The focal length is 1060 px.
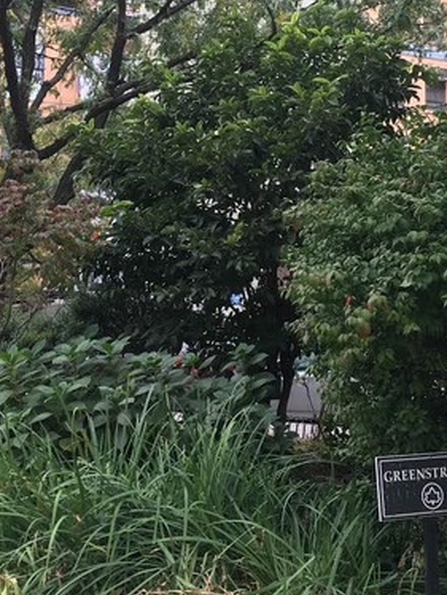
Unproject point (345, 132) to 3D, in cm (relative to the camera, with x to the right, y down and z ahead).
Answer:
(99, -134, 854)

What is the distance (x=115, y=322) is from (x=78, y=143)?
1754mm

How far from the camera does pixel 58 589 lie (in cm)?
546

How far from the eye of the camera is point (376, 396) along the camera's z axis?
559cm

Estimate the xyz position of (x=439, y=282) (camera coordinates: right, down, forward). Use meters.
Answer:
(1.02, -0.07, 4.99)

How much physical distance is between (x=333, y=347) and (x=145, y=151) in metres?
4.33

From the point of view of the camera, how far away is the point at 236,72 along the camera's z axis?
30.9 feet

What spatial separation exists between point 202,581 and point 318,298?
1518 millimetres

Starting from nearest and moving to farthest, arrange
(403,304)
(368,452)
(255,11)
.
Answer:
1. (403,304)
2. (368,452)
3. (255,11)

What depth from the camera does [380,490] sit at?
187 inches

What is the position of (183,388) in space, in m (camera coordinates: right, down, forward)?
(-0.26, 0.60, 7.23)

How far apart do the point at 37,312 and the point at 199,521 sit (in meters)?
4.76

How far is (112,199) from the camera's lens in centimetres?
1035

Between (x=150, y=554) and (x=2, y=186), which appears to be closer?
(x=150, y=554)

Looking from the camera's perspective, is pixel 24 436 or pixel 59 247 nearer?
pixel 24 436

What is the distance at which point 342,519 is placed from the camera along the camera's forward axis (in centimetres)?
589

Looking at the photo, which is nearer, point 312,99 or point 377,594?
point 377,594

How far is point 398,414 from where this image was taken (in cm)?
545

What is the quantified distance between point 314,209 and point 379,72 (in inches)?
126

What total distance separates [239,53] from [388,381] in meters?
4.95

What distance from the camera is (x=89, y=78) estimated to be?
18481 millimetres

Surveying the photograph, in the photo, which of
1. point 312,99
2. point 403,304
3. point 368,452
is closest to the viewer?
point 403,304

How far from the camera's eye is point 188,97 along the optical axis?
9.57 m
